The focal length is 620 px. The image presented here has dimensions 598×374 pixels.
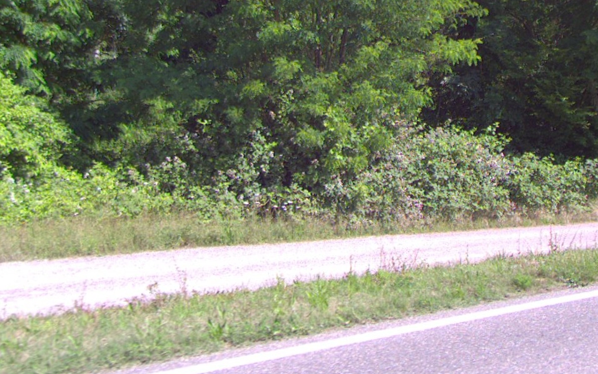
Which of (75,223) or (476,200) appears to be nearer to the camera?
(75,223)

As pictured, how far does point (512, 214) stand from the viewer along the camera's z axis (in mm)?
13461

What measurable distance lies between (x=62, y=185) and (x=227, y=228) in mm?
4131

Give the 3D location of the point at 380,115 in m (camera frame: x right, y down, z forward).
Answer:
(1.86, -1.58, 13.95)

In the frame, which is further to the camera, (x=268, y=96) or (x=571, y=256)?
(x=268, y=96)

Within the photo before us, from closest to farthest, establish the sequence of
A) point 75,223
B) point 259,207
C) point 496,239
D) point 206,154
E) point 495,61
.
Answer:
1. point 75,223
2. point 496,239
3. point 259,207
4. point 206,154
5. point 495,61

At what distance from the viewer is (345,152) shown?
11865 millimetres

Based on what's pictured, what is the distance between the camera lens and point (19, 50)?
1450 cm

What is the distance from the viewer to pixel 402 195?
1235 centimetres

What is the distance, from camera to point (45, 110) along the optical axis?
44.0 feet

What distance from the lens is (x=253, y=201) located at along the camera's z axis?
12.0 m

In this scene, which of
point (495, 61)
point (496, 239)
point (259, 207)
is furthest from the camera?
point (495, 61)

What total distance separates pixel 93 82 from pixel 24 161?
494cm

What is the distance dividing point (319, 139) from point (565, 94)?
8459 millimetres

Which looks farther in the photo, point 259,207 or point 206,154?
point 206,154

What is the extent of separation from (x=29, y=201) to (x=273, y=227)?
4.14 m

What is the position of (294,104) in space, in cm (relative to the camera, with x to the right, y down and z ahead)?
(-9, -160, 1233)

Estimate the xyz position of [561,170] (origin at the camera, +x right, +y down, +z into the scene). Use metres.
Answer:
(6.32, -0.39, 14.75)

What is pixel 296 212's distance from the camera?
448 inches

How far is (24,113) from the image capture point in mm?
12680

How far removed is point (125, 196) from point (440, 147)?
6.58m

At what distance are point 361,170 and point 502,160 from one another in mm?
4680

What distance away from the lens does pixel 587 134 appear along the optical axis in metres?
16.4
